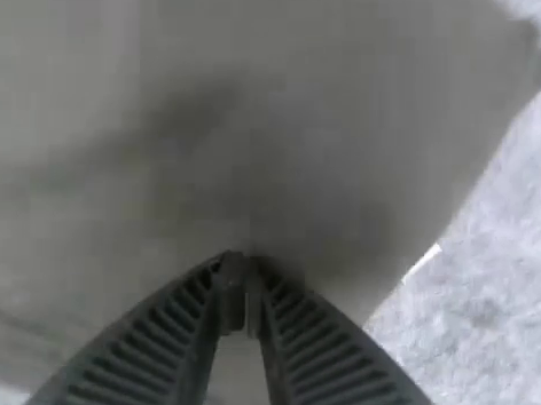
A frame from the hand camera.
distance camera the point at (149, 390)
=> ~3.5in
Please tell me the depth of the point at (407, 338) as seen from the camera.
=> ~8.5in
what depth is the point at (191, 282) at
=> ~4.8in
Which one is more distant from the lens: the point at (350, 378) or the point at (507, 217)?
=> The point at (507, 217)
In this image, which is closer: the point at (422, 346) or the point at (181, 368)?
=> The point at (181, 368)
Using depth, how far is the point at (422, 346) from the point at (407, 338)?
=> ~0.3in
